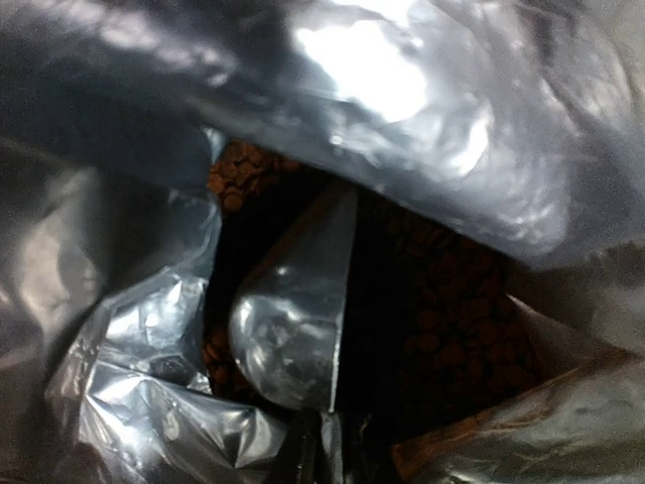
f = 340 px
Camera distance of the spot at pixel (312,425) (centimeters)? Just the number.

7.1

Taking depth into account, what's the distance between the spot at pixel (312,425) and the spot at pixel (356,447) (centimeters)? Just the number.

1.2

Determine whether the spot at pixel (338,458) is positioned at a distance of less than 3 centimetres from the camera. Write 1 for yes and 0 for no.

0

The spot at pixel (356,447) is how far from the camera (centimeters)? Just the number.

6.5

